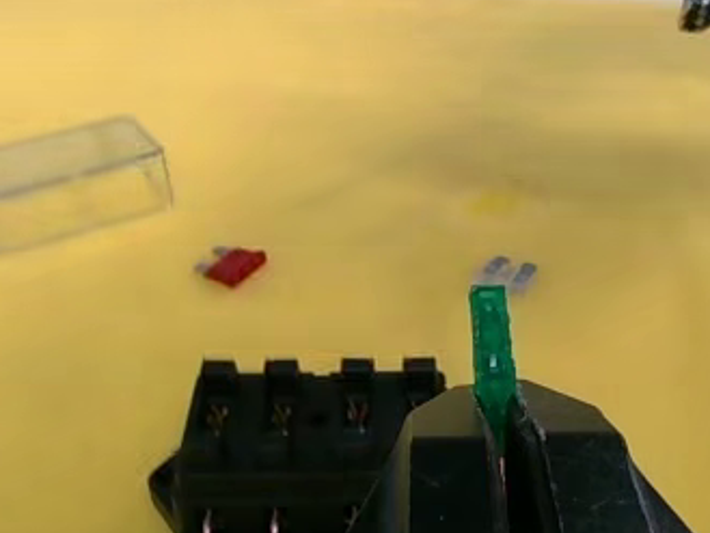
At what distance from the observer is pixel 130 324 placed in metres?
0.271

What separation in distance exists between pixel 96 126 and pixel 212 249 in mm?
84

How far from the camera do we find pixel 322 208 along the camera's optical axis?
32.3 centimetres

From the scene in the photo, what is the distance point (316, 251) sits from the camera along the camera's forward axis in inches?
11.81

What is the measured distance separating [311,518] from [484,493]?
5.10 inches

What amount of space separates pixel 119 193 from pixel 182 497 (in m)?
0.169

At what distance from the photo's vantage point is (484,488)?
0.219ft

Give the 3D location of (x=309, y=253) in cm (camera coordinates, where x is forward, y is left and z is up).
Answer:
(29.9, 1.6, 0.5)

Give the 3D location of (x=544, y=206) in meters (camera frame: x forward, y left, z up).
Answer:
(0.318, -0.071, 0.023)

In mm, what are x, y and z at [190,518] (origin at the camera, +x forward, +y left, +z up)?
(189, 37, -56)

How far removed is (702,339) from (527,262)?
64 mm

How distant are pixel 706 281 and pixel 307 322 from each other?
132 millimetres

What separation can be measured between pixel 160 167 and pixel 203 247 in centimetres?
5.2

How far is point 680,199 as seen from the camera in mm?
320

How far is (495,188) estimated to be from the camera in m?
0.330

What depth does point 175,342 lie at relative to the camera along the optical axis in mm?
263

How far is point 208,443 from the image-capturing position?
0.623 ft

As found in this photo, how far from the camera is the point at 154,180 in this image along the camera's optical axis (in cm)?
33.7
